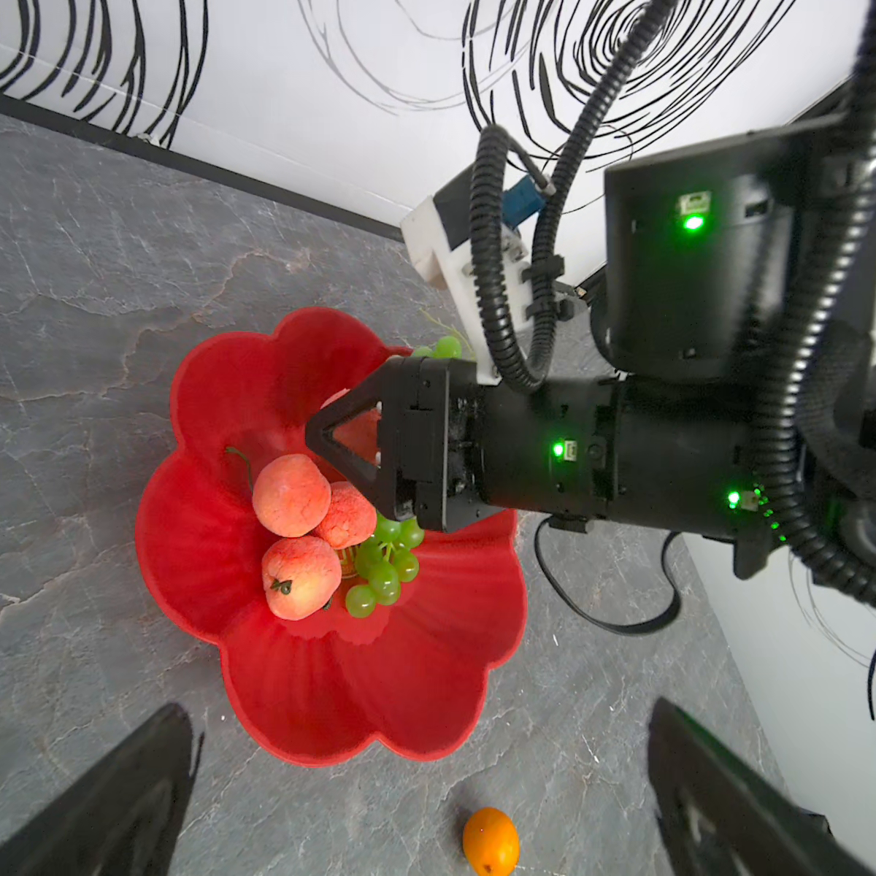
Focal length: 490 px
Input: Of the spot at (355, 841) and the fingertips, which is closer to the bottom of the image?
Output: the spot at (355, 841)
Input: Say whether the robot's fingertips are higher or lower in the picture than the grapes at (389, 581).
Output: lower
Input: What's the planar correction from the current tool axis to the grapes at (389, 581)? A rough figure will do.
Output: left 2 cm, down 12 cm
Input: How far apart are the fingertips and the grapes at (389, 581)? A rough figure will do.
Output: 21 cm
